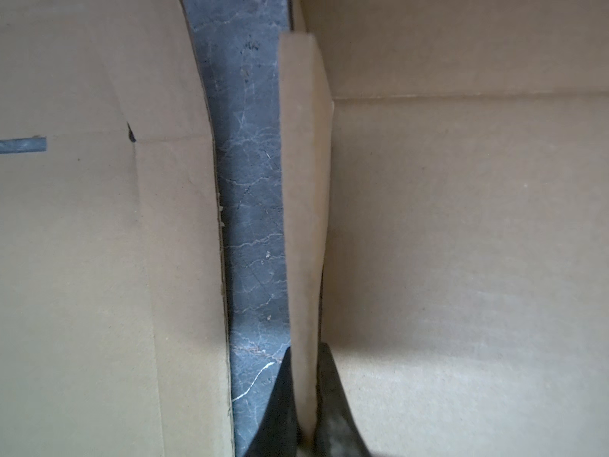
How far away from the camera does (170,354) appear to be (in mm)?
130

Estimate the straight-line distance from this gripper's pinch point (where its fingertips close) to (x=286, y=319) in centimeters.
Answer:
2.5

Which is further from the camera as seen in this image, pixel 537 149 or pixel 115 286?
pixel 115 286

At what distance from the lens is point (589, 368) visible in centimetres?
9.4

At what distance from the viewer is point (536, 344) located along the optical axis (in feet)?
0.318

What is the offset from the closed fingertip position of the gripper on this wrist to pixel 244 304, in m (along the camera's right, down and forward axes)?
(-0.028, -0.014, 0.024)

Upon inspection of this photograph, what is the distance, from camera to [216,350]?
0.123 m

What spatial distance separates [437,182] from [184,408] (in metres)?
0.153

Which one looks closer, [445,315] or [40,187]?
[445,315]

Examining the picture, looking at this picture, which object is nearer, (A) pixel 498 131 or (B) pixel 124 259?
(A) pixel 498 131

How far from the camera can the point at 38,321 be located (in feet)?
0.488

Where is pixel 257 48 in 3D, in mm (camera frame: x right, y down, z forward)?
(-19, -68, 101)

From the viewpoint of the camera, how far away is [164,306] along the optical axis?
127 millimetres

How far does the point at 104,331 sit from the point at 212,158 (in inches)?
4.18

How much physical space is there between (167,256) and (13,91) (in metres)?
0.114

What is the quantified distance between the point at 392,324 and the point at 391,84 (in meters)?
0.088

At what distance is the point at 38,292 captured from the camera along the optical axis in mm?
145

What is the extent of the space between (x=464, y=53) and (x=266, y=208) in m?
0.091

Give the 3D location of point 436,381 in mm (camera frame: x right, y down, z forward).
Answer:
(54, 58, 107)

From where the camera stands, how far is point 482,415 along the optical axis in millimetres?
105

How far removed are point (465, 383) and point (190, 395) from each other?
124mm

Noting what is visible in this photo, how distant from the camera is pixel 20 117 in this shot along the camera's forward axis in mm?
131

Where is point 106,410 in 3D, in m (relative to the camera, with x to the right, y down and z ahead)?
(-0.109, 0.093, 0.148)

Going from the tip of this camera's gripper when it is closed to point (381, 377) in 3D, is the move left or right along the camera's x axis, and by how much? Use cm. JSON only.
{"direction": "right", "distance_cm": 3.2}

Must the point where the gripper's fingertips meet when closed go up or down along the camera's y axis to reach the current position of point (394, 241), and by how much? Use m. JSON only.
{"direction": "up", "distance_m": 0.042}
